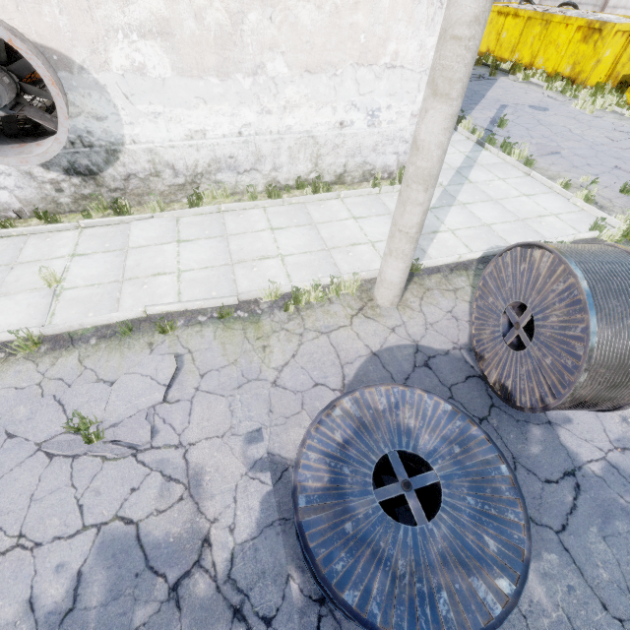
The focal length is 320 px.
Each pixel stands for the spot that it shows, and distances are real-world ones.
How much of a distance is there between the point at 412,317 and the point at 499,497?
3.06m

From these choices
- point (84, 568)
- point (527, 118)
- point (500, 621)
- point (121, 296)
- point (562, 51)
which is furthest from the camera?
point (562, 51)

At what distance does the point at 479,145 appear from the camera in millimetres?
10953

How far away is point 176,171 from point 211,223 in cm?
148

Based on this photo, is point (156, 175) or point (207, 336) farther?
point (156, 175)

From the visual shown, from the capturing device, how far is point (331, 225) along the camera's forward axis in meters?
7.28

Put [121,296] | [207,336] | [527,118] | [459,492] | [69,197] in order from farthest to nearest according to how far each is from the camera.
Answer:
[527,118]
[69,197]
[121,296]
[207,336]
[459,492]

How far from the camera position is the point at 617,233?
704cm

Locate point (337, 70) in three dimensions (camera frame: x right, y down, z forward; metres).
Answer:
(0.47, -5.21, 6.71)

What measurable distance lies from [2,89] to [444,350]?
840cm

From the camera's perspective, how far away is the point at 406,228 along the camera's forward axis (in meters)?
4.42

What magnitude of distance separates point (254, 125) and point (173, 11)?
2177 millimetres

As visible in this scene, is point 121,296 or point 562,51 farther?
point 562,51

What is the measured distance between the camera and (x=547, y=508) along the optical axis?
3.56m

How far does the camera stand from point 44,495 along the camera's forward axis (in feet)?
11.4

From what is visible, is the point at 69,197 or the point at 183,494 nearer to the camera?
the point at 183,494

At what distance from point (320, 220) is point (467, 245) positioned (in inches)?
131

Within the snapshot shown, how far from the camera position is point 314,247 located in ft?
22.0

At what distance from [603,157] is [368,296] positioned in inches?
441

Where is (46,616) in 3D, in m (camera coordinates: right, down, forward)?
(-2.43, 2.73, 2.85)

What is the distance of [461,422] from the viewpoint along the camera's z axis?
3273 millimetres

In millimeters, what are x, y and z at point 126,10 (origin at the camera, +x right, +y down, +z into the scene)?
(-3144, -5082, 5254)

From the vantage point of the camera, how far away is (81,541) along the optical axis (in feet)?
10.6
